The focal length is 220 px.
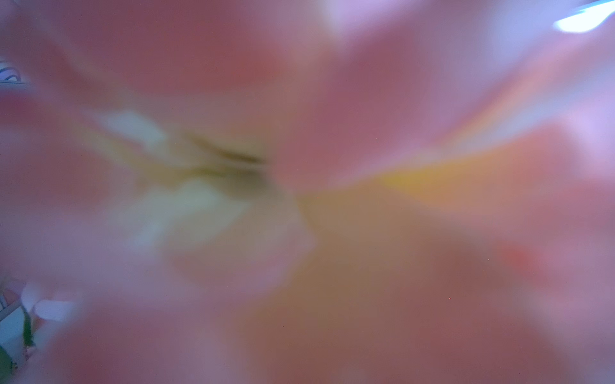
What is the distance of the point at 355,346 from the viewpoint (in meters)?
0.05

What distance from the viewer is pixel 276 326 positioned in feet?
0.17

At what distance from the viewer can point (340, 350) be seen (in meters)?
0.07

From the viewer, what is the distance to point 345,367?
62 millimetres
